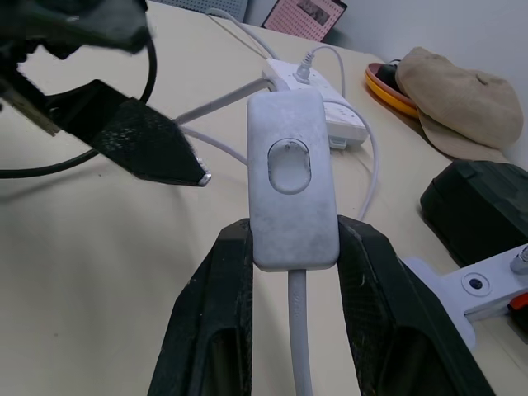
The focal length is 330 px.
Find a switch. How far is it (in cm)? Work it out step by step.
Location: (285, 177)
Edge pixels: (289, 139), (289, 194)
Size in the image = 194 − 139 = 55 px
Physical size ≈ 1.6 cm
Depth = focal length × physical size / size in the image = 330 × 1.6 / 55 = 9.6 cm
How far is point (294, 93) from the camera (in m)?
0.100
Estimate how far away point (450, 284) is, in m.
0.241
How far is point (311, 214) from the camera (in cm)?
9.1
